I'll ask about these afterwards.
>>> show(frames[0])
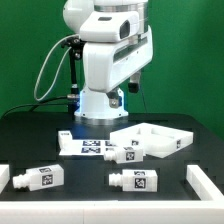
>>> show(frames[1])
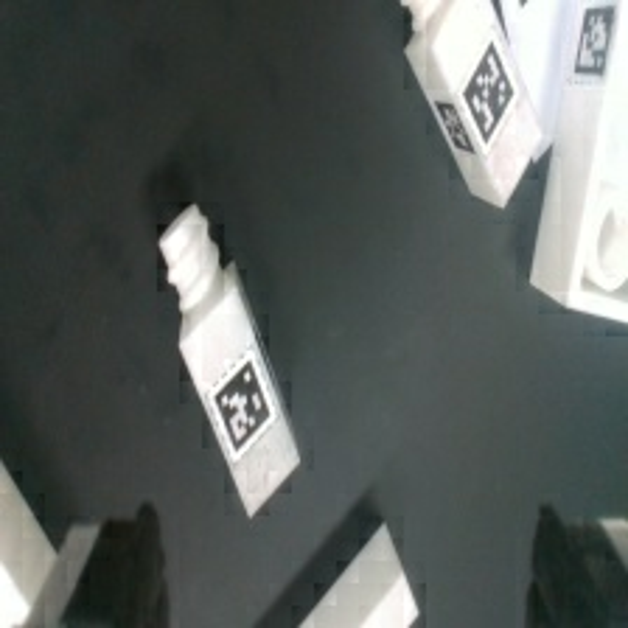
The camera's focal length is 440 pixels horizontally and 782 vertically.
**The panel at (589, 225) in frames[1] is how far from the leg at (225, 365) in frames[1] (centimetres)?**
20.0

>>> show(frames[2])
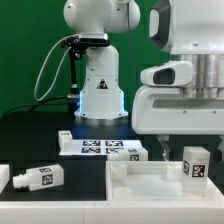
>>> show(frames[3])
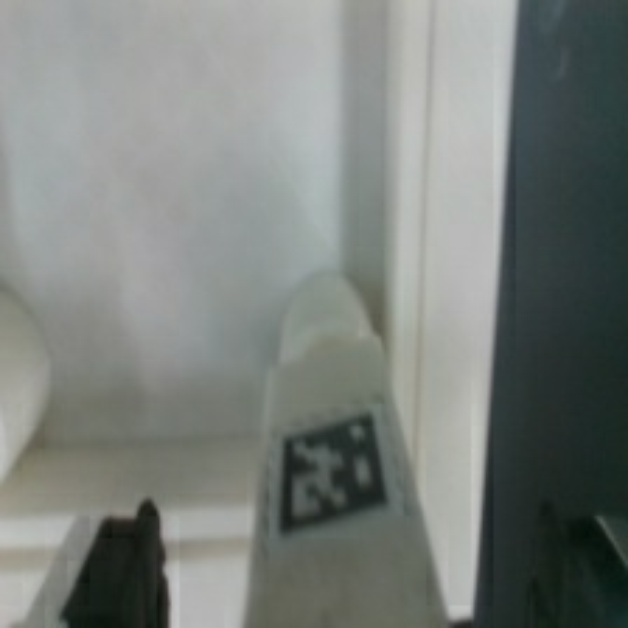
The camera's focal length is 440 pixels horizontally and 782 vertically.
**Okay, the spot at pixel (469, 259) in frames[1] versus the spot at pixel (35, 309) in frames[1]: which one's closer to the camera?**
spot at pixel (35, 309) in frames[1]

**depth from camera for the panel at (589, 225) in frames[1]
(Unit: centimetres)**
24.3

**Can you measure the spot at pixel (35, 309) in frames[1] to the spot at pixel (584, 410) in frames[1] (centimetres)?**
32.8

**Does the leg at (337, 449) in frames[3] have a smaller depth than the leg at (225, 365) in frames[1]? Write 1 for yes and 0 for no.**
1

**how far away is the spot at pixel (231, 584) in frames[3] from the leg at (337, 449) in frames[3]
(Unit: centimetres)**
7.0

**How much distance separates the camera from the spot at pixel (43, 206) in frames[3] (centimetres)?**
14.7

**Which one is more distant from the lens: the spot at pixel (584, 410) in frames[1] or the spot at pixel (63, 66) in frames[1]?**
spot at pixel (584, 410) in frames[1]

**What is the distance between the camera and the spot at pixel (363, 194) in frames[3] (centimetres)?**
14.5

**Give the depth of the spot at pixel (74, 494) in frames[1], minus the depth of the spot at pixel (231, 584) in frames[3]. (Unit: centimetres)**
8.3

